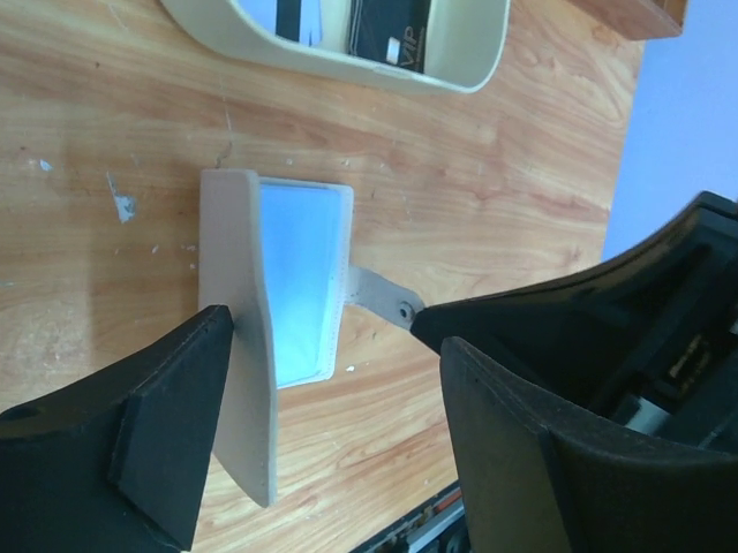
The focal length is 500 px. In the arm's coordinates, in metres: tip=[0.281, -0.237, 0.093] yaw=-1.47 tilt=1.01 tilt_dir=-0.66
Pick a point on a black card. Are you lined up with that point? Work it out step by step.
Black card: at (388, 29)
Where the gripper would land if it went straight down: (184, 294)
Gap right in the picture: about 0.107 m
Gap up in the picture: about 0.120 m
Picture right, in the arm's axes = (cos(yaw), sin(yaw)) = (cos(-1.47), sin(-1.47)) = (0.101, -0.995)
Picture up, in the arm's axes = (-sin(yaw), cos(yaw)) = (0.995, 0.101)
Move = gap right * picture right + gap up * picture up = 0.107 * (0.101, -0.995) + 0.120 * (0.995, 0.101) = (0.130, -0.094) m
New position = tip + move = (0.281, -0.237) + (0.130, -0.094) = (0.411, -0.331) m
Distance to move = sqrt(0.130^2 + (-0.094)^2) = 0.160 m
Lined up (within 0.02 m)? 0.160 >= 0.02, so no
